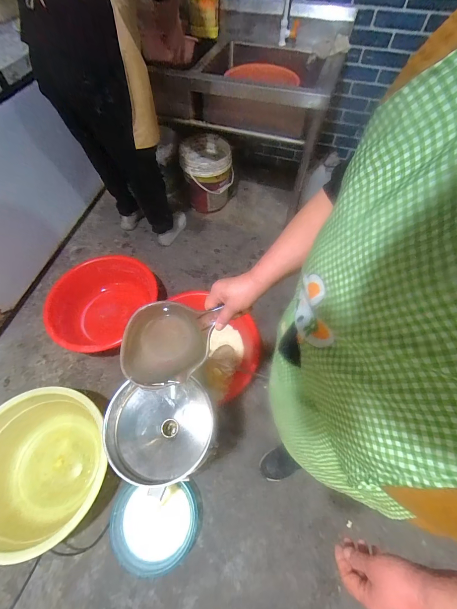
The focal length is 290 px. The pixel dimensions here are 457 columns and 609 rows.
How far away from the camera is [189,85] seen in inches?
47.89

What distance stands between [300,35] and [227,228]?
3.455 ft

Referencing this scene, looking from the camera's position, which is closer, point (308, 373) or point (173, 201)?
point (308, 373)

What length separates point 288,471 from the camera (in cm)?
113.5

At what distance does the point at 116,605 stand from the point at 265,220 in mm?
1906

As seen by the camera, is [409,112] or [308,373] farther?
[308,373]

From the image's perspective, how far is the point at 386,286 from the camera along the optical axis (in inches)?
7.62

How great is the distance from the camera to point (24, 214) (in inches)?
54.85

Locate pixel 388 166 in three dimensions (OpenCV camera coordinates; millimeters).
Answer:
(118, -103, 215)

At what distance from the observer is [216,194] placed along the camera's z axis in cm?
175.3

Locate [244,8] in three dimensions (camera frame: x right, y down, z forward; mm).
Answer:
(76, -1485, 1405)

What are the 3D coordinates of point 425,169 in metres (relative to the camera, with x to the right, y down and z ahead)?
(0.123, -0.086, 0.183)

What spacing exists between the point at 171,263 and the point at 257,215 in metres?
0.697

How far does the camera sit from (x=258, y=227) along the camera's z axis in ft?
6.224

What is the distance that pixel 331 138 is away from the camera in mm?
1858

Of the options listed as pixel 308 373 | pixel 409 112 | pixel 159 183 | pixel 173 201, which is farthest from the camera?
pixel 173 201

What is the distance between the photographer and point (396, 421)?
205mm

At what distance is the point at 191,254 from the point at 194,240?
113 mm

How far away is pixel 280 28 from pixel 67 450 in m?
2.242

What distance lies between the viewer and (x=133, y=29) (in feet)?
3.064

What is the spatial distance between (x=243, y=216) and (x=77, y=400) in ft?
4.689

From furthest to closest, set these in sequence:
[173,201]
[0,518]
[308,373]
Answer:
[173,201]
[0,518]
[308,373]
